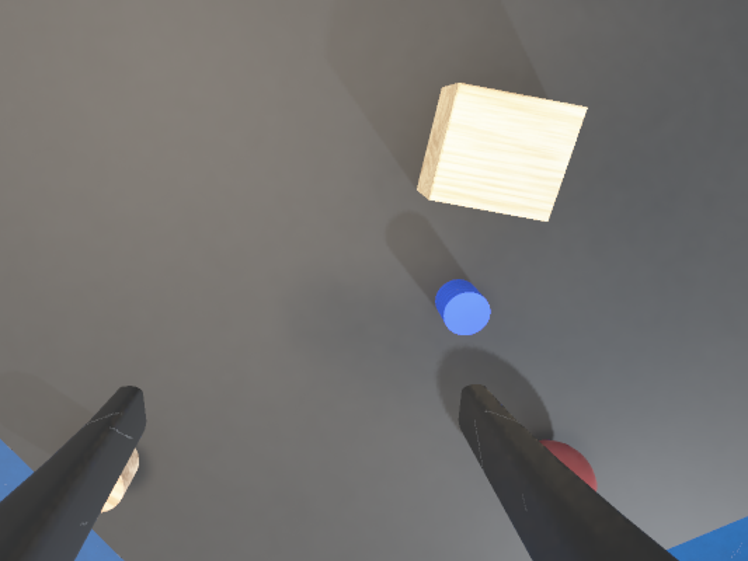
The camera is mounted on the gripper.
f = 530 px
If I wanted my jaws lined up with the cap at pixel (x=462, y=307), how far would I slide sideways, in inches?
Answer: right by 3 inches
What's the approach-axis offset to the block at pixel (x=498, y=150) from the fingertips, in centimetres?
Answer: 9 centimetres
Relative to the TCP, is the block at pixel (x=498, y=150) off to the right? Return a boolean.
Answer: true
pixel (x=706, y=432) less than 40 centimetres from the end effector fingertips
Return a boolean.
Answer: true
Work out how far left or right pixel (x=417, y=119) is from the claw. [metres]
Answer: right by 0.05 metres
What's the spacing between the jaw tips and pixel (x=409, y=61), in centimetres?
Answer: 16 centimetres
